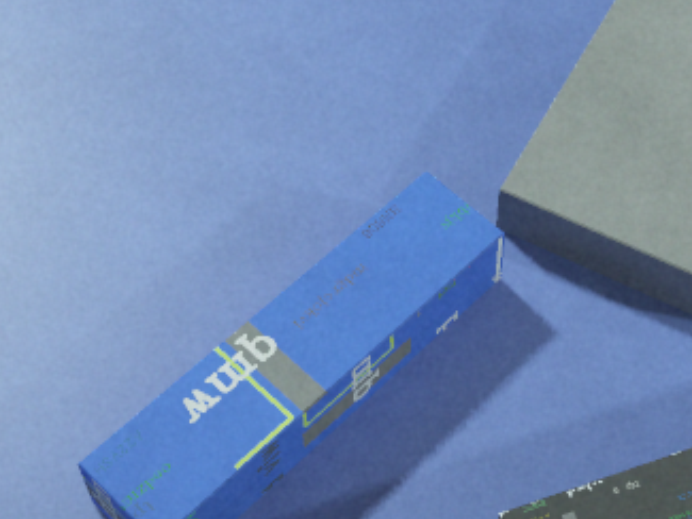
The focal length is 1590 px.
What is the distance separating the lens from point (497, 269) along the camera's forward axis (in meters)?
0.676

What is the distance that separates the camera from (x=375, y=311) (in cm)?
63.9

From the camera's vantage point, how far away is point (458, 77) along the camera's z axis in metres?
0.746

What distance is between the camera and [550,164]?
2.231ft
